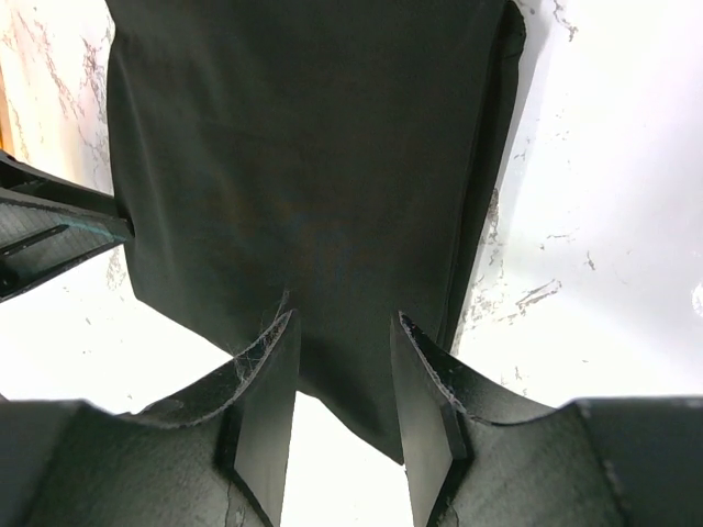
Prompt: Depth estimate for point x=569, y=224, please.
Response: 15.3 cm

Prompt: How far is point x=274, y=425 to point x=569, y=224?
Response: 12.2 cm

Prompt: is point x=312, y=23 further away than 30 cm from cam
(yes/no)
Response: No

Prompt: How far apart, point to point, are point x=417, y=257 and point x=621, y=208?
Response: 7.4 cm

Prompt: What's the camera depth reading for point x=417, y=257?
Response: 17.9 cm

